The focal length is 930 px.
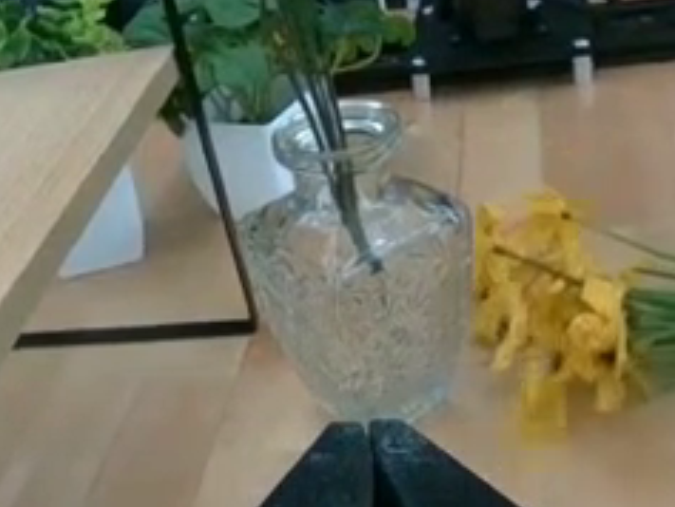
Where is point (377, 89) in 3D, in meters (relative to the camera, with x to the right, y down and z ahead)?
(0.027, -0.120, 0.694)

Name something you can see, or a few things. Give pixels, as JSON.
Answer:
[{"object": "glass vase", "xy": [363, 303]}]

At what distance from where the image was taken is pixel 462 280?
1.147 feet

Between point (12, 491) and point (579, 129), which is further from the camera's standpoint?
point (579, 129)

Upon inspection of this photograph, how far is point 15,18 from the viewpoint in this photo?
0.476 m

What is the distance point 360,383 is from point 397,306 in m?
0.037

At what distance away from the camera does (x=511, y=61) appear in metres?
0.655

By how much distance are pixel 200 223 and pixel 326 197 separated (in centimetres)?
24.5

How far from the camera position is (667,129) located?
572mm

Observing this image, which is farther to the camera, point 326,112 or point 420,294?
point 420,294

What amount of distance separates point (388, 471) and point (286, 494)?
11 mm

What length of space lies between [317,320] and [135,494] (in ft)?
0.381

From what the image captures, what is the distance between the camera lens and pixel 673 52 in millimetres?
651

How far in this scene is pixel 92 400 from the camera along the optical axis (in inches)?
17.18

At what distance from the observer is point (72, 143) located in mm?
312

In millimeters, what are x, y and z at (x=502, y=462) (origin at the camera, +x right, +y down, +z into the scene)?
(64, 82, 362)

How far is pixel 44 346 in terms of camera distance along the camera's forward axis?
1.580 feet

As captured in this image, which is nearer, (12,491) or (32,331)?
(12,491)
